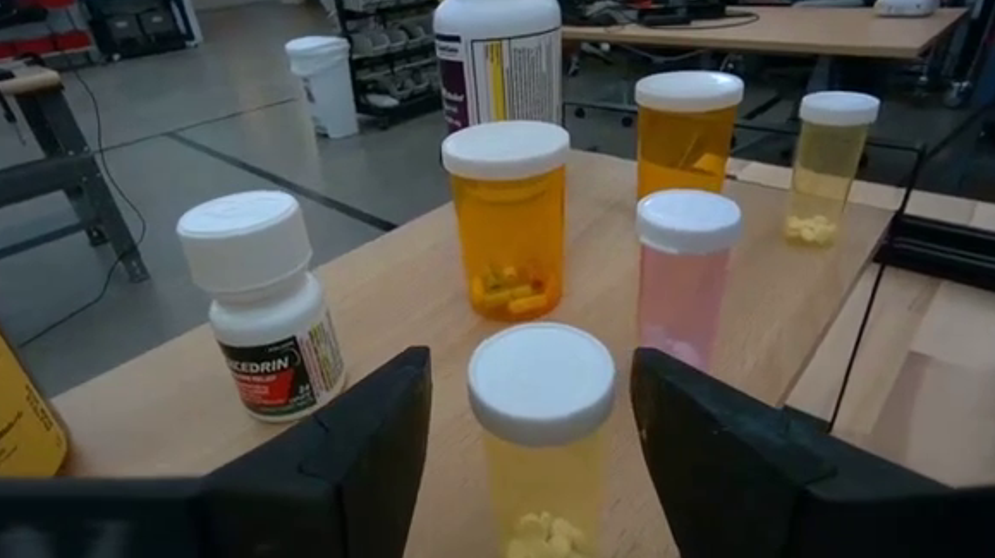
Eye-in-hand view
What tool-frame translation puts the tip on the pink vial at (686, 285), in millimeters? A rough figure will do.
Right: 43 millimetres; up: 3 millimetres; forward: 45 millimetres.
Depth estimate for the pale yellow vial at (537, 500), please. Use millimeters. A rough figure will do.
Approx. 108 millimetres.
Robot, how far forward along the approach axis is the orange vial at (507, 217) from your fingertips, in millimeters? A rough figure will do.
Approx. 93 millimetres.
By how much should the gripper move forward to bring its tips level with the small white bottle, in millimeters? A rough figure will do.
Approx. 49 millimetres.
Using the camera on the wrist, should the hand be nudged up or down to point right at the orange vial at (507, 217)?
Up.
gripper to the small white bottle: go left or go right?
Left.
